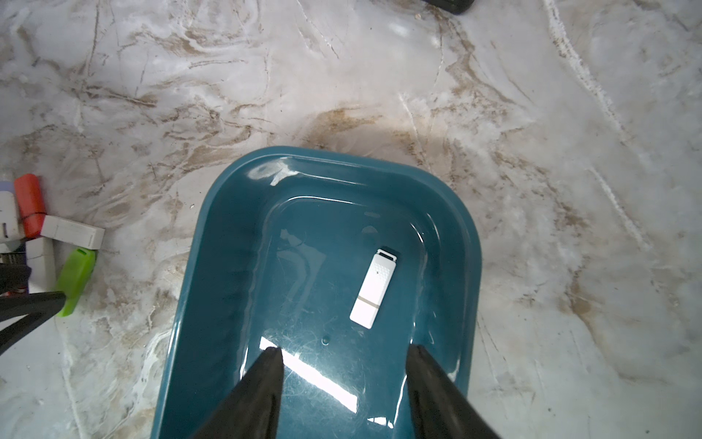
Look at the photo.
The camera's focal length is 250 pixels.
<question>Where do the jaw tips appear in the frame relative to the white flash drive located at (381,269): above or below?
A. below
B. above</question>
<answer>A. below</answer>
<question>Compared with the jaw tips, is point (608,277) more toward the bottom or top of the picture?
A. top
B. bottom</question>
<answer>A. top</answer>
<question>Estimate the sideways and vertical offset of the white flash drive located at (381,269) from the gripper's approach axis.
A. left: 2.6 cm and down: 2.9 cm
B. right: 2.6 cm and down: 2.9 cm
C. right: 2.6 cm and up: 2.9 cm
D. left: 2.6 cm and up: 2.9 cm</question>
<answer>B. right: 2.6 cm and down: 2.9 cm</answer>
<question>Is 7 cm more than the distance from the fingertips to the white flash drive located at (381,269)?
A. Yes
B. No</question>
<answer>B. No</answer>
